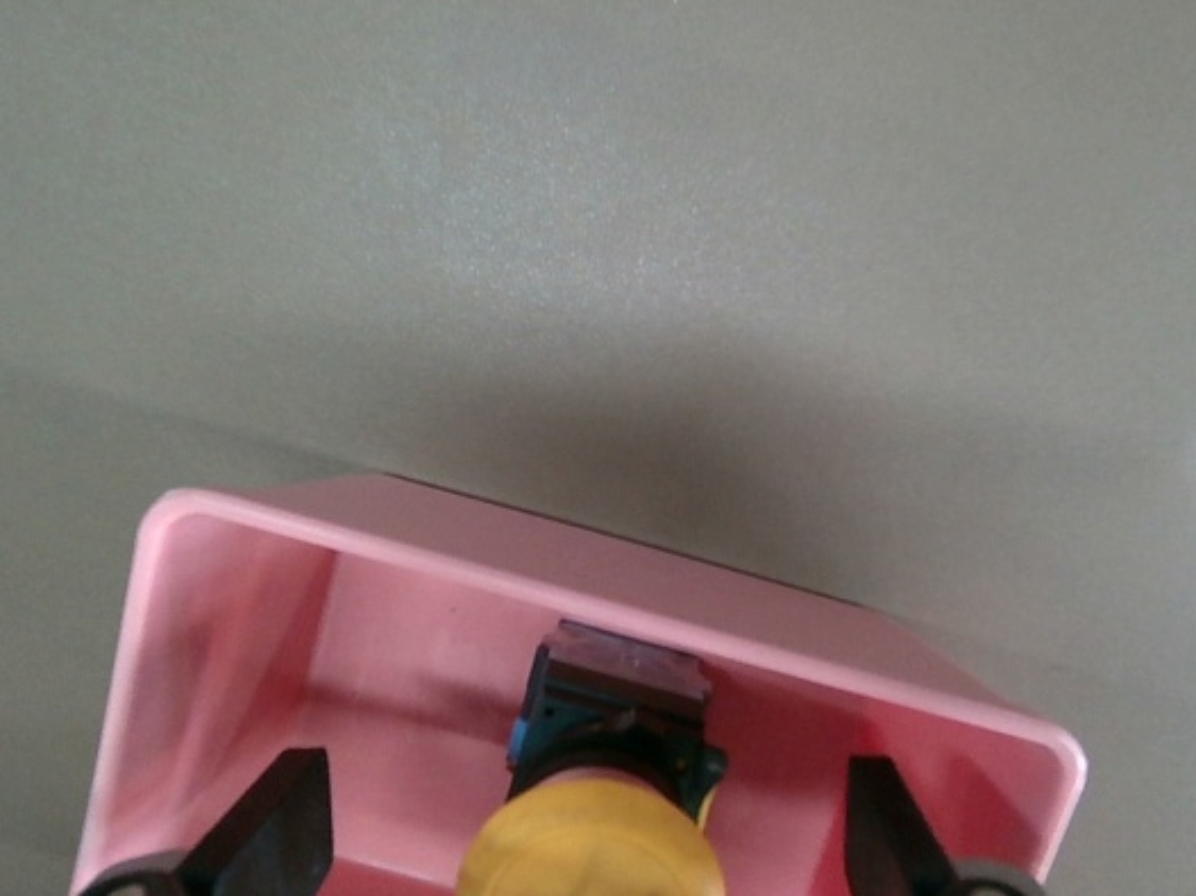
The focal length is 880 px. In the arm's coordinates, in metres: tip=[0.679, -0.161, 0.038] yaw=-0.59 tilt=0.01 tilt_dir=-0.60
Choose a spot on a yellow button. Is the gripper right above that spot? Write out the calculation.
Yellow button: at (591, 885)
Going straight down, the gripper lands at: (596, 776)
Gap right in the picture ~ 0.002 m
Gap up in the picture ~ 0.006 m (as if seen from straight overhead; perspective puts the point's pixel below the landing spot)
Picture right, in the arm's axes = (cos(yaw), sin(yaw)) = (cos(-0.59), sin(-0.59)) = (0.831, -0.556)
Picture up, in the arm's axes = (-sin(yaw), cos(yaw)) = (0.556, 0.831)
Move = gap right * picture right + gap up * picture up = 0.002 * (0.831, -0.556) + 0.006 * (0.556, 0.831) = (0.005, 0.004) m
Target = tip + move = (0.679, -0.161) + (0.005, 0.004) = (0.684, -0.157) m
Distance to move = sqrt(0.005**2 + 0.004**2) = 0.006 m
Lined up (within 0.02 m)? 0.006 < 0.02, so yes
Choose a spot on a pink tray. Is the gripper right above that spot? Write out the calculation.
Pink tray: at (364, 618)
Going straight down, the gripper lands at: (596, 776)
Gap right in the picture ~ -0.054 m
Gap up in the picture ~ 0.021 m
Picture right, in the arm's axes = (cos(yaw), sin(yaw)) = (cos(-0.59), sin(-0.59)) = (0.831, -0.556)
Picture up, in the arm's axes = (-sin(yaw), cos(yaw)) = (0.556, 0.831)
Move = gap right * picture right + gap up * picture up = -0.054 * (0.831, -0.556) + 0.021 * (0.556, 0.831) = (-0.033, 0.047) m
Target = tip + move = (0.679, -0.161) + (-0.033, 0.047) = (0.646, -0.114) m
Distance to move = sqrt((-0.033)**2 + 0.047**2) = 0.057 m
Lined up (within 0.02 m)? 0.057 >= 0.02, so no
